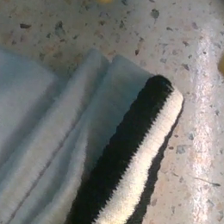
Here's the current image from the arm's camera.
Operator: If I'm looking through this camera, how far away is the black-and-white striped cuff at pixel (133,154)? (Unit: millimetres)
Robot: about 85 mm
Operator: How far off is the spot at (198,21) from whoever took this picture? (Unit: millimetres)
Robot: about 133 mm
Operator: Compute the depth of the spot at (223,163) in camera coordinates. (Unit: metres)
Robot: about 0.125 m
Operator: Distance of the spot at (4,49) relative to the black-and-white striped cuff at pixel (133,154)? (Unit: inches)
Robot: about 2.3 in
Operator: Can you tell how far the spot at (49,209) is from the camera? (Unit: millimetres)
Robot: about 84 mm
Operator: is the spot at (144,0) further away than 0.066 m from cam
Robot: yes
